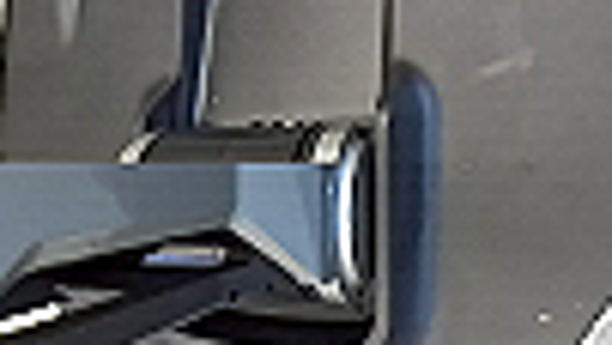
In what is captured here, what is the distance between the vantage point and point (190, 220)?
0.23 meters

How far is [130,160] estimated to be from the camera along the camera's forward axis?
0.39 metres

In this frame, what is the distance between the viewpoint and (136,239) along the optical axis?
204 mm

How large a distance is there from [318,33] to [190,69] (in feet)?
0.40

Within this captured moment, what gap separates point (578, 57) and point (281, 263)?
0.799 ft

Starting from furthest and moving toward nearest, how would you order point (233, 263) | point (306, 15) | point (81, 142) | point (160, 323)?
point (81, 142), point (306, 15), point (233, 263), point (160, 323)

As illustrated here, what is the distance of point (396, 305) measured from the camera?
37.0 centimetres

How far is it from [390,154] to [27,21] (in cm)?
41.3

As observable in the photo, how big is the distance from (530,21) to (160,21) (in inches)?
12.43

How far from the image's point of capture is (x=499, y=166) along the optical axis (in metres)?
0.37

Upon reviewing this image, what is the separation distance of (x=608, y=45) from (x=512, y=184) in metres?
0.11

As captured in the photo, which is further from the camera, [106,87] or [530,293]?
[106,87]

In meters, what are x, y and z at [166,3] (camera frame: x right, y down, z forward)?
(-0.124, -0.152, 0.506)

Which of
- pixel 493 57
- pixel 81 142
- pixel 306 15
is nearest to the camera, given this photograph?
pixel 493 57

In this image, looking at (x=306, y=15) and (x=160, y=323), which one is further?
(x=306, y=15)

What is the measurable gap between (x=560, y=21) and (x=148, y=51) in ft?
1.13

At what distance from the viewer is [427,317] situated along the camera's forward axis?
0.37 meters

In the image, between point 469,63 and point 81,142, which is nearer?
point 469,63

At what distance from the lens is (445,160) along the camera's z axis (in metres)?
0.38

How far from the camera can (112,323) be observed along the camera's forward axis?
204mm

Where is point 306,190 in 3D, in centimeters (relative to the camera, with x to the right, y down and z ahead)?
(0.0, 1.0, 30.8)

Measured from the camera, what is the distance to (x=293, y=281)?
0.31 metres

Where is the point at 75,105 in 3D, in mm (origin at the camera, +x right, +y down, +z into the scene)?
(-218, -63, 538)
